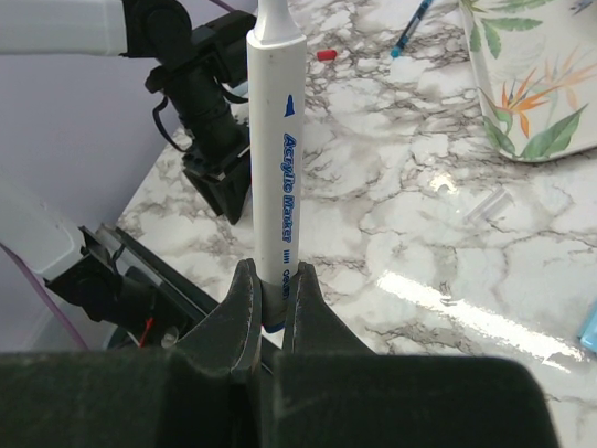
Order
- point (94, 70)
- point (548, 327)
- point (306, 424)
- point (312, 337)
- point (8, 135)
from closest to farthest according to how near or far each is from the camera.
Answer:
point (306, 424)
point (312, 337)
point (548, 327)
point (8, 135)
point (94, 70)

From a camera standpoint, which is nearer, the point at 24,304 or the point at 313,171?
the point at 313,171

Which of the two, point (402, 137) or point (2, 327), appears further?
point (2, 327)

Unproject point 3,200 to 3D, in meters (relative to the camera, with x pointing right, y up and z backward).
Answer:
(-0.296, 0.024, -0.431)

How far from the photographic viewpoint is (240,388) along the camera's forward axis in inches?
2.11

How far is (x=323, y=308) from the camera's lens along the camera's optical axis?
0.101 meters

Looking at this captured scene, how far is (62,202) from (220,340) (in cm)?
79.7

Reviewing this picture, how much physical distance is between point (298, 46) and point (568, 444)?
0.312 meters

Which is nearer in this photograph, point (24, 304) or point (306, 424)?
point (306, 424)

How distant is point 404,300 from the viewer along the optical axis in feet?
1.276

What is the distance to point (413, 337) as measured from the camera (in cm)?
36.9

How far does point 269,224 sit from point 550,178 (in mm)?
332

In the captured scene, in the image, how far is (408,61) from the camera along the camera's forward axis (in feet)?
1.738

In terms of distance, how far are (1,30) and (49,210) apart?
0.632 ft

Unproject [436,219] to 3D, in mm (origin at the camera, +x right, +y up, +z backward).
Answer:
(130, 5, -407)

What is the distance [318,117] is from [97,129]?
16.87 inches

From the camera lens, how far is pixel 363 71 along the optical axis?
57.4cm

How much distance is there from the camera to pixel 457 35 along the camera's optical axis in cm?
50.1

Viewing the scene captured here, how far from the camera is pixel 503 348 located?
324mm

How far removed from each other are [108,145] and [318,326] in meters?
0.799

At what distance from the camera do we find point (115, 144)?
0.795m

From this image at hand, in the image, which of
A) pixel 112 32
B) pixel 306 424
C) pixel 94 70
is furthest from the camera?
pixel 94 70

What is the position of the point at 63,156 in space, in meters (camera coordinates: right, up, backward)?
(-0.408, 0.118, -0.745)
